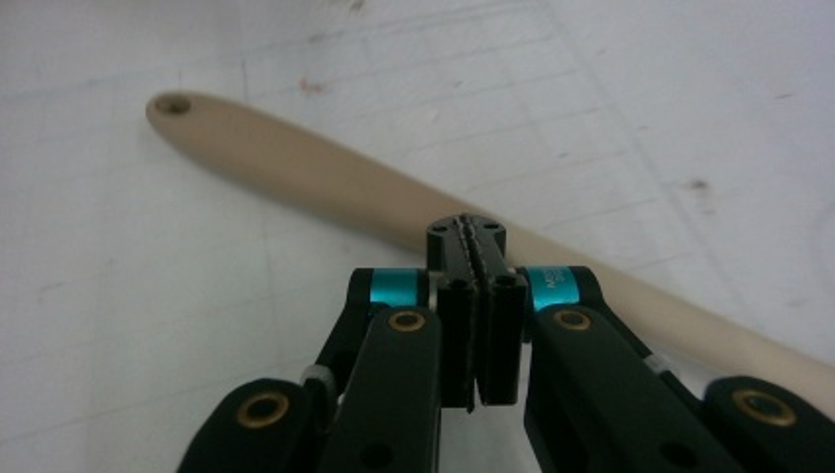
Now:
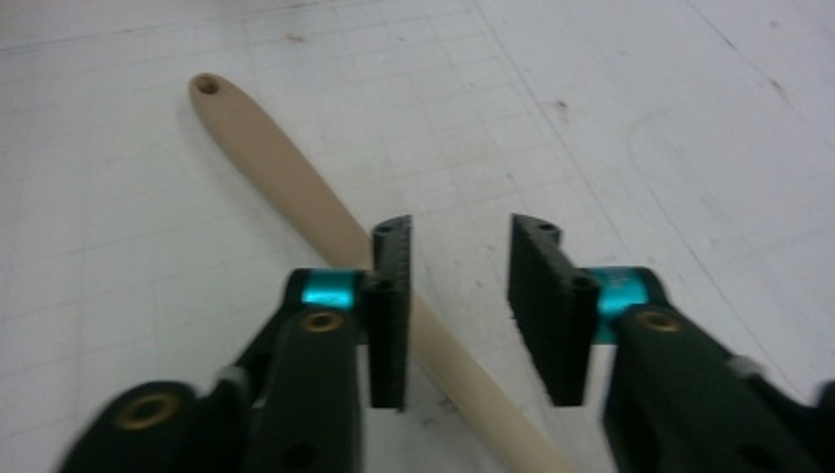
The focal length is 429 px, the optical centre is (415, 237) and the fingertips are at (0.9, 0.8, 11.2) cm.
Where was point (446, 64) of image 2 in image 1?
[522, 121]
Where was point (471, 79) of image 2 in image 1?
[561, 146]
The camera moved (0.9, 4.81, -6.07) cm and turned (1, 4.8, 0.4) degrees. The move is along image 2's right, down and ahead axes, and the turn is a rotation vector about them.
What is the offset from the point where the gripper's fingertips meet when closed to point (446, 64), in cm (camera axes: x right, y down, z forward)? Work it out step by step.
Same point in image 1: (522, 121)
Lens distortion: small
With the camera's turn undone = (522, 121) rotated by (-1, -4.8, -0.4) degrees = (483, 130)
Disparity in y = 130 - 64 = 66 px
Pixels from centre = 130 - 237 = -107 px
Depth = (focal length · move down - pixels from centre · move ahead) / disparity = (429 · 4.81 - (-107) · (-6.07)) / 66 = (2063.49 - 649.49) / 66 = 1414 / 66 = 21.4 cm
Right of the camera = (x - centre x) · depth / focal length = (446 - 415) · 21.4 / 429 = 1.5 cm
Down from the camera = (y - centre y) · depth / focal length = (64 - 237) · 21.4 / 429 = -8.6 cm
From the fingertips = (right, down, depth) - fingertips = (1.5, -8.6, 21.4) - (0.9, 0.8, 11.2) = (0.6, -9.4, 10.2) cm
Between the fingers? no
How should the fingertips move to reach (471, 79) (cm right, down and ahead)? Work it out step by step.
Same point in image 1: (561, 146)
Lens distortion: small
With the camera's turn undone = (561, 146) rotated by (-1, -4.8, -0.4) degrees = (521, 155)
Disparity in y = 155 - 79 = 76 px
Pixels from centre = 155 - 237 = -82 px
Depth = (focal length · move down - pixels from centre · move ahead) / disparity = (429 · 4.81 - (-82) · (-6.07)) / 76 = (2063.49 - 497.74) / 76 = 1565.75 / 76 = 20.6 cm
Right of the camera = (x - centre x) · depth / focal length = (471 - 415) · 20.6 / 429 = 2.7 cm
Down from the camera = (y - centre y) · depth / focal length = (79 - 237) · 20.6 / 429 = -7.6 cm
From the fingertips = (right, down, depth) - fingertips = (2.7, -7.6, 20.6) - (0.9, 0.8, 11.2) = (1.8, -8.4, 9.4) cm
Between the fingers? no
